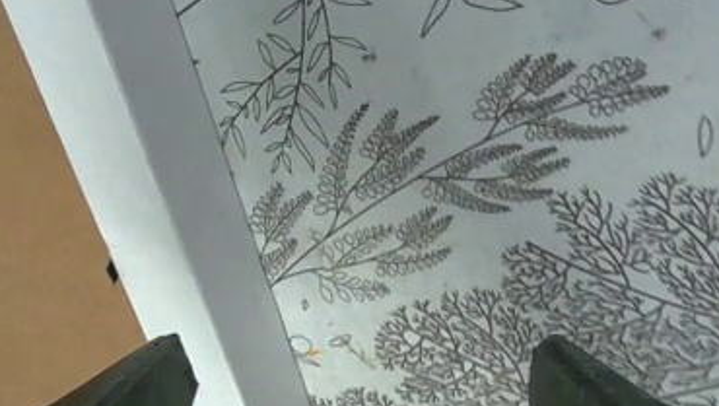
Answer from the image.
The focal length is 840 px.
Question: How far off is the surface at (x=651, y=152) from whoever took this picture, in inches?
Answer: 6.0 in

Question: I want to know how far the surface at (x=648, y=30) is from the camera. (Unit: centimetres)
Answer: 14.4 cm

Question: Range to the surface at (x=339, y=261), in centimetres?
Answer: 18.6 cm

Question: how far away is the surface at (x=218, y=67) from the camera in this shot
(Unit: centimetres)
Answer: 17.3 cm

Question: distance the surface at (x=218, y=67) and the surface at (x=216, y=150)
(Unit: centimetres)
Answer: 1.8 cm

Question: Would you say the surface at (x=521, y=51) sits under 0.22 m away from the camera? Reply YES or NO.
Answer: YES

